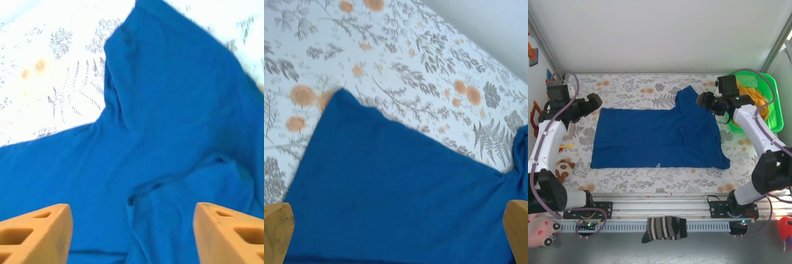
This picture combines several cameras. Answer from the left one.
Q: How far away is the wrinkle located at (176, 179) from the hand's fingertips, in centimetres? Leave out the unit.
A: 18.6
